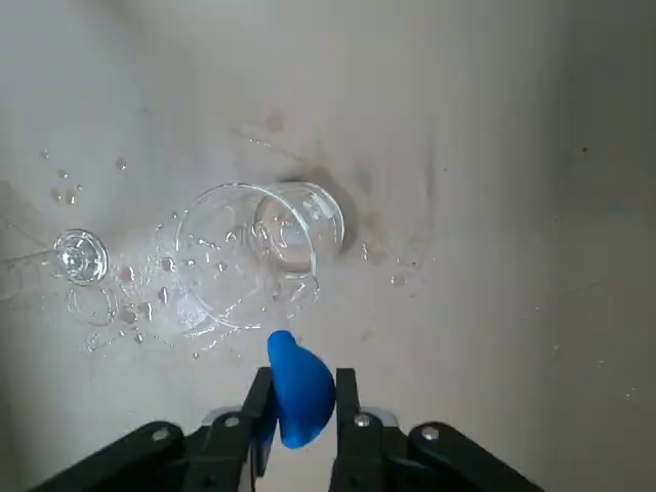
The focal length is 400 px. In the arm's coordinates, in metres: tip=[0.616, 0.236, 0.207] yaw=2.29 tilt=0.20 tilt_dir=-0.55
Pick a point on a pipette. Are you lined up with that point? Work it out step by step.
Pipette: pixel (299, 390)
Where the gripper would land: (307, 386)
Error right in the image ≈ 0.002 m
Error up in the image ≈ 0.009 m
Image right, in the arm's axes = (cos(yaw), sin(yaw)) = (cos(2.29), sin(2.29)) = (-0.659, 0.752)
Image up, in the arm's axes = (-sin(yaw), cos(yaw)) = (-0.752, -0.659)
Move = error right · image right + error up · image up = 0.002 · (-0.659, 0.752) + 0.009 · (-0.752, -0.659) = (-0.008, -0.004) m
Target = tip + move = (0.616, 0.236) + (-0.008, -0.004) = (0.608, 0.232) m
Length of the move = √((-0.008)² + (-0.004)²) = 0.009 m
Lined up (within 0.02 m)? 0.009 < 0.02, so yes
